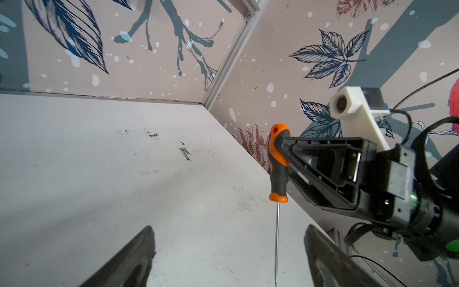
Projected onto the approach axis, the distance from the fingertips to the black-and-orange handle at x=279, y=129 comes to 0.10 m.
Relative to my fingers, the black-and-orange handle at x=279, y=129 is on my right.
